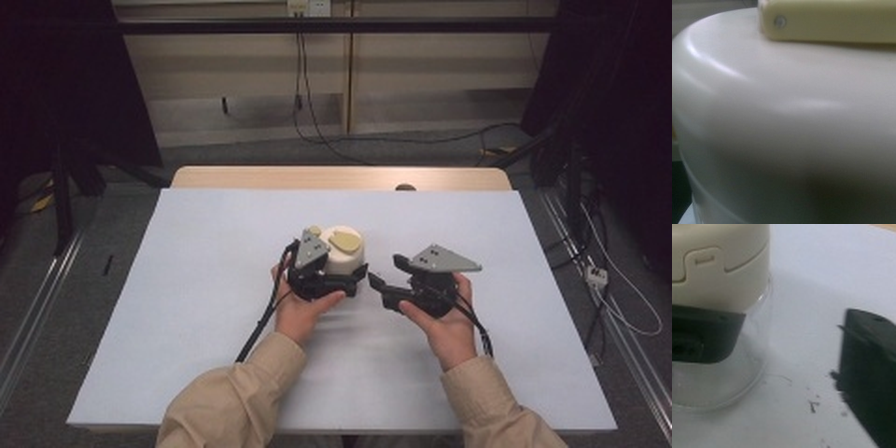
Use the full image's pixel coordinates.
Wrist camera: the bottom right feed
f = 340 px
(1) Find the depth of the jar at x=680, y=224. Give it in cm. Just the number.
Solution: 11.4
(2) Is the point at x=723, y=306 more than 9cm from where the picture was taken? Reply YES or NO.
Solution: YES
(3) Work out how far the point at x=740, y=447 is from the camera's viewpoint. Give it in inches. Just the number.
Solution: 7.2
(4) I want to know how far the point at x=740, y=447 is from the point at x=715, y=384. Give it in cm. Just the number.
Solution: 3.5
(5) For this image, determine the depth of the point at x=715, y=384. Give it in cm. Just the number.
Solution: 18.1
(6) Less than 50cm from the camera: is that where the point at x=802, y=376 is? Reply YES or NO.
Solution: YES
